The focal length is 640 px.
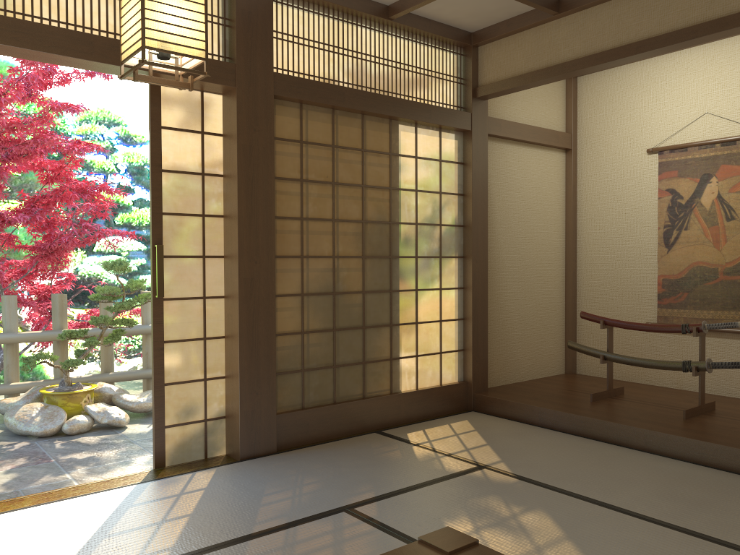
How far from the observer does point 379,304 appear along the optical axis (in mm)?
4624

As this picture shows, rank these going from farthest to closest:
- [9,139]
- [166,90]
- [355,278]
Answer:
[9,139] > [355,278] > [166,90]

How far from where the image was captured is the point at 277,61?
406 centimetres

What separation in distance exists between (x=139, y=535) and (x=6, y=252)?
7278 millimetres

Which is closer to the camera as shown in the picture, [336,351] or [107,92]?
[336,351]

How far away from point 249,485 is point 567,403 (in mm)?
2498

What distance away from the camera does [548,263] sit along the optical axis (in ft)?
19.2

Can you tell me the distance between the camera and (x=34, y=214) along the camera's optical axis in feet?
19.5

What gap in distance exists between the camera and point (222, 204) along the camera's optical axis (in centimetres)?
397

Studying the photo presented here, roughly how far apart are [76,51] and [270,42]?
115 centimetres

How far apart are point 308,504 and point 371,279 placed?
1838 millimetres

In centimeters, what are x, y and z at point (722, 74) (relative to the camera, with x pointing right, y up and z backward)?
(272, 157, -495)

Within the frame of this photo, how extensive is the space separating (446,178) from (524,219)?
0.99m

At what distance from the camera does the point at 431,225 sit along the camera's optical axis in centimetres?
493

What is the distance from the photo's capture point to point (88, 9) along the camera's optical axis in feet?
11.0

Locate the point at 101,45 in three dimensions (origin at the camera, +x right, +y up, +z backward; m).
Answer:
(-1.39, 1.20, -3.32)

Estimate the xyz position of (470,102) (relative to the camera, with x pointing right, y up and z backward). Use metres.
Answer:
(0.80, 1.39, -5.07)

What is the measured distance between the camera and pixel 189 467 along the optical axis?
12.2 feet

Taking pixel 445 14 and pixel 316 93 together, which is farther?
pixel 445 14

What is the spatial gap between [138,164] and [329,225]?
251 inches

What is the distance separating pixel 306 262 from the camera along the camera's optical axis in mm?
4224

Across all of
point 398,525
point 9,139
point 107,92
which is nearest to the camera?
point 398,525

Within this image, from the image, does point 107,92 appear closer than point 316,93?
No
